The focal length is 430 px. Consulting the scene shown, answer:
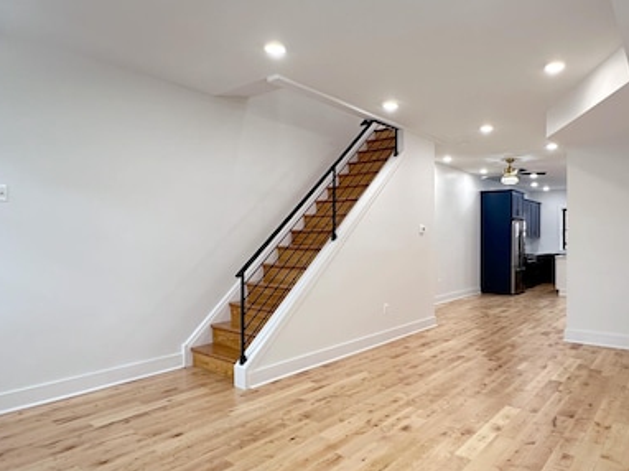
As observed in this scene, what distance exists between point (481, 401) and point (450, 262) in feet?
17.4

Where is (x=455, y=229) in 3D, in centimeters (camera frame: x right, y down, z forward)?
(289, -10, 832)

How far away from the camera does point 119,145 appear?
12.9 feet

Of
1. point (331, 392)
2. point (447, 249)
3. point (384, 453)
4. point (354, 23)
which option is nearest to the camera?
point (384, 453)

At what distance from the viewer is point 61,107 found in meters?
3.66

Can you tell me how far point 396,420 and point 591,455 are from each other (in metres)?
1.21

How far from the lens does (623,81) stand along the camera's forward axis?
296cm

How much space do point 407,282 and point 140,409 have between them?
3.39 m

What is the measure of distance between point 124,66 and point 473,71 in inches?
116

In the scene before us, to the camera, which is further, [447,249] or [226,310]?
[447,249]

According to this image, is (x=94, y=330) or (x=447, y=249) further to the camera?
(x=447, y=249)

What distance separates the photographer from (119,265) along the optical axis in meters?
3.96

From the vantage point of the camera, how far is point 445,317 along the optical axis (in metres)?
6.53

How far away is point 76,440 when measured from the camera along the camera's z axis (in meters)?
2.87

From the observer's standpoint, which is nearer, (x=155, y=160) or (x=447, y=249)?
(x=155, y=160)

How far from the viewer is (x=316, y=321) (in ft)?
14.1

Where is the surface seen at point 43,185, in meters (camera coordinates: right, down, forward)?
(-2.01, -0.37, 3.58)

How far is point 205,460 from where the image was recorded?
8.22 ft

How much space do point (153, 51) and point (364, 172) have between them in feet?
9.41

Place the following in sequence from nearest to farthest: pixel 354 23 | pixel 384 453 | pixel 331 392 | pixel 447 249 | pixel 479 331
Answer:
pixel 384 453 < pixel 354 23 < pixel 331 392 < pixel 479 331 < pixel 447 249

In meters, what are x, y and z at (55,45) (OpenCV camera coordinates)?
(-1.90, -1.42, 3.57)

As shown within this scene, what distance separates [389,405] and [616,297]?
3.29m

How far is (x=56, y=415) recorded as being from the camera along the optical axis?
328 centimetres
